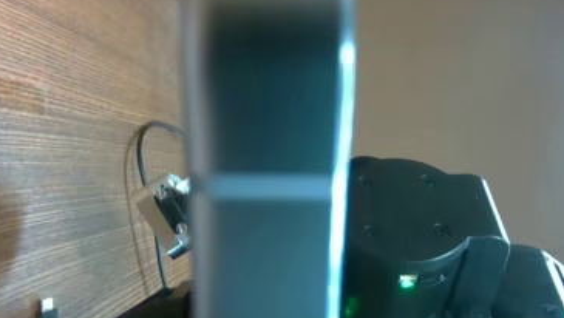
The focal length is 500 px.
### i need the depth for point [427, 51]
(a) 47.2cm
(b) 99.2cm
b

### Estimate depth: point [142, 315].
(a) 23.5cm
(b) 13.3cm
a

### Please tell me the depth of point [502, 5] as seen from the camera.
(a) 206.3cm
(b) 98.6cm
(c) 47.2cm
b

### depth check: point [67, 267] beyond point [553, 207]?
(a) No
(b) Yes
a

